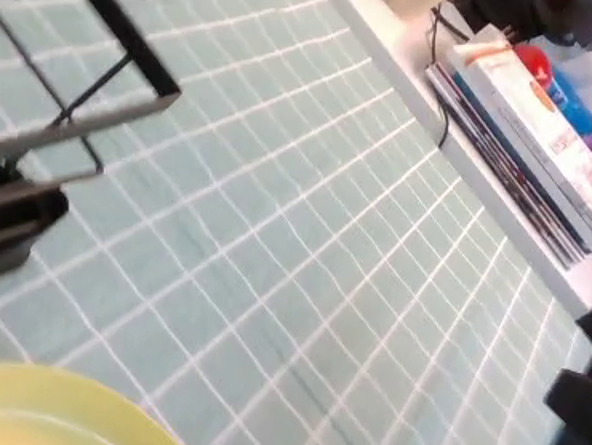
The distance separating the surface at (24, 332) and the surface at (119, 324) is roughly 55 mm.
The surface at (5, 373) sits 378 mm from the camera.
From the camera, the surface at (298, 400) is more distant than the surface at (159, 95) by 107 mm.
Measured in 3D, the distance from the surface at (143, 240) to the surface at (298, 400) is 124 mm.
The picture puts the surface at (71, 237) at a depth of 494 mm.
The depth of the surface at (143, 240) is 534 mm.
Looking through the camera, the surface at (119, 324) is about 479 mm away.
